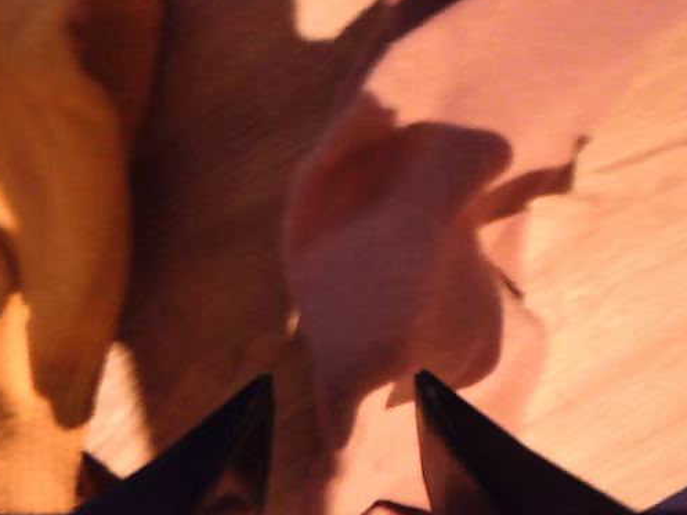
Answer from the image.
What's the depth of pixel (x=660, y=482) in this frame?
22.5cm

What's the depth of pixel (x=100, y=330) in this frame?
14.5cm

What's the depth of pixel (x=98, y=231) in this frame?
13.8cm

